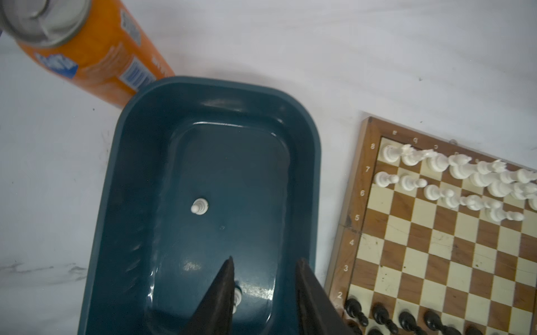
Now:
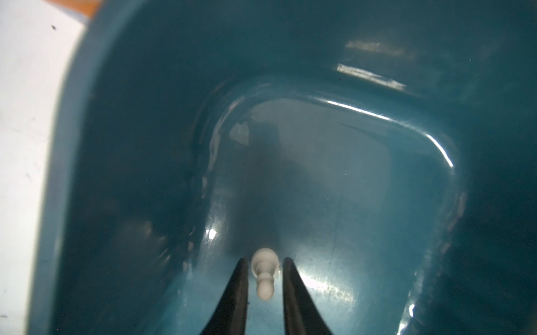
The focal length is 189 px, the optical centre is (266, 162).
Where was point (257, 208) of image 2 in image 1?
[194, 176]
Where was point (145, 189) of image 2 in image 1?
[138, 159]
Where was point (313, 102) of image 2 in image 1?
[212, 124]
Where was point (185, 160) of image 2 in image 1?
[155, 154]
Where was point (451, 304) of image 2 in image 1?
[291, 205]
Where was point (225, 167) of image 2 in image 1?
[176, 158]
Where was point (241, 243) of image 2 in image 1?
[188, 196]
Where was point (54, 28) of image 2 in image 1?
[94, 109]
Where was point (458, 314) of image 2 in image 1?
[292, 207]
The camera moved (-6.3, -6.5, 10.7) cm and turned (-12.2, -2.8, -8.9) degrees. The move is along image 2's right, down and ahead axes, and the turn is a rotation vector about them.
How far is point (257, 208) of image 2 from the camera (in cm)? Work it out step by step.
Same point in image 1: (194, 176)
Lens distortion: small
With the camera's turn undone = (194, 176) rotated by (12.2, 2.8, 8.9) degrees = (205, 125)
Parallax in y = 125 − 208 = -83 px
Pixels from centre = 125 − 162 = -37 px
Depth = (focal length × move down − pixels from centre × move ahead) ÷ parallax = (189 × (-6.5) − (-37) × 10.7) ÷ (-83) = (-1228.5 − (-395.9)) ÷ (-83) = -832.6 ÷ (-83) = 10.0 cm
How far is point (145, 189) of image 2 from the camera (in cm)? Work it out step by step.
Same point in image 1: (138, 159)
Lens distortion: small
With the camera's turn undone = (138, 159) rotated by (12.2, 2.8, 8.9) degrees = (152, 99)
Parallax in y = 99 − 189 = -90 px
Pixels from centre = 99 − 162 = -63 px
Depth = (focal length × move down − pixels from centre × move ahead) ÷ parallax = (189 × (-6.5) − (-63) × 10.7) ÷ (-90) = (-1228.5 − (-674.1)) ÷ (-90) = -554.4 ÷ (-90) = 6.2 cm
